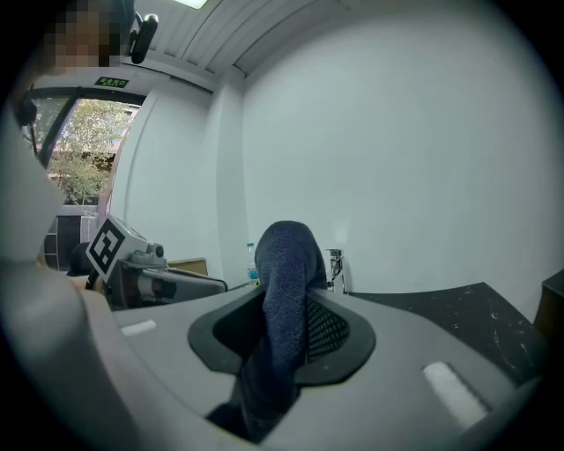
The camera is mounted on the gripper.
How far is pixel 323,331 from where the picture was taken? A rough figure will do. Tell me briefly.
The z-distance from the camera to pixel 323,331 is 7 centimeters.

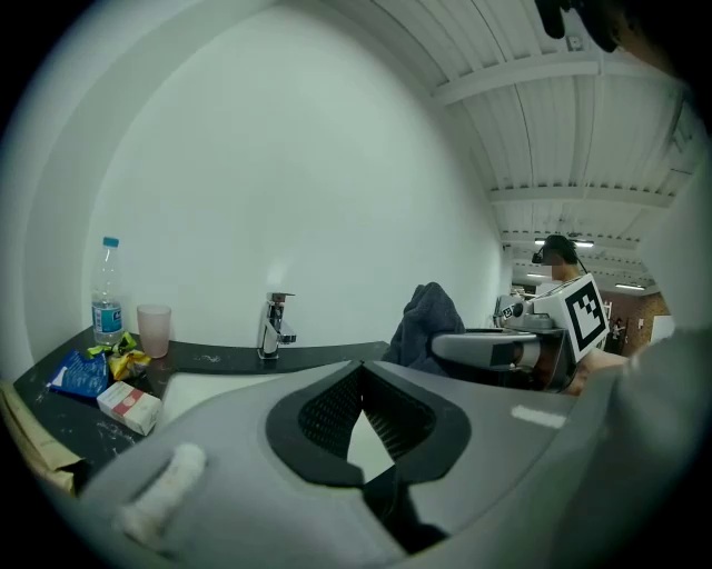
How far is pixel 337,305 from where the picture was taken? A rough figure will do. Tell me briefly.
The z-distance from the camera to pixel 337,305 is 57 centimeters.

